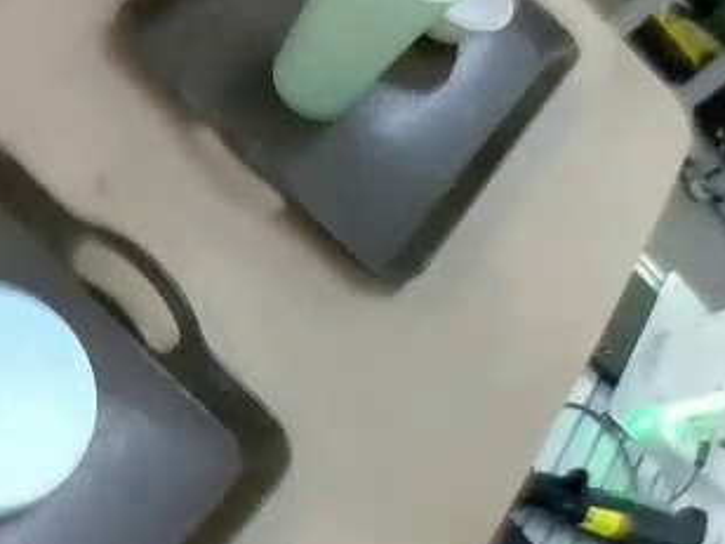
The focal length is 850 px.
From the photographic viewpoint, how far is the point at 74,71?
555 mm

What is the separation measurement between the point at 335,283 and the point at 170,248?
11.9 centimetres

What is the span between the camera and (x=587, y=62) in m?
0.85

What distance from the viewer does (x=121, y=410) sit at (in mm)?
480

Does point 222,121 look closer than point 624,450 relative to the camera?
Yes

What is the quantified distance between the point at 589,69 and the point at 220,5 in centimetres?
40.0

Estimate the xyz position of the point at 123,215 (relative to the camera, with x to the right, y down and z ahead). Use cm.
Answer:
(-15.2, -3.7, 53.3)

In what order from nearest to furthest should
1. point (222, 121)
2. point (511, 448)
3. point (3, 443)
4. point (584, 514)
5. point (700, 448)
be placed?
point (3, 443) < point (222, 121) < point (511, 448) < point (584, 514) < point (700, 448)

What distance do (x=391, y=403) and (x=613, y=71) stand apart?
487 mm

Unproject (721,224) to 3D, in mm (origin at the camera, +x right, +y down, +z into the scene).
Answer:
(1088, -154, 2441)

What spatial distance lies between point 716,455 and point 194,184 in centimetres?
63.8

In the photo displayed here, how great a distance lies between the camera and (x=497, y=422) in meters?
0.61

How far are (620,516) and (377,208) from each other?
1.273 ft

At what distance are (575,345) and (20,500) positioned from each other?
457 mm

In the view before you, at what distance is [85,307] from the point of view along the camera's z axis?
49.4cm

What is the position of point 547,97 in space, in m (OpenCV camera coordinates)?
(0.166, -0.156, 0.744)

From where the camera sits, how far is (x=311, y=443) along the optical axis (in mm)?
535

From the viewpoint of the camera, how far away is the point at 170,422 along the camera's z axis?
0.49 metres

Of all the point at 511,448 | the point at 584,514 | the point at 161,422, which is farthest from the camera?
the point at 584,514

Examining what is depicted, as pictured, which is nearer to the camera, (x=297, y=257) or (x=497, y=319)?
(x=297, y=257)

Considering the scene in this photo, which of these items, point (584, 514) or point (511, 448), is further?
point (584, 514)

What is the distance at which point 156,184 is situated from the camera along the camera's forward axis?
55.2 cm

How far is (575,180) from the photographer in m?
0.76
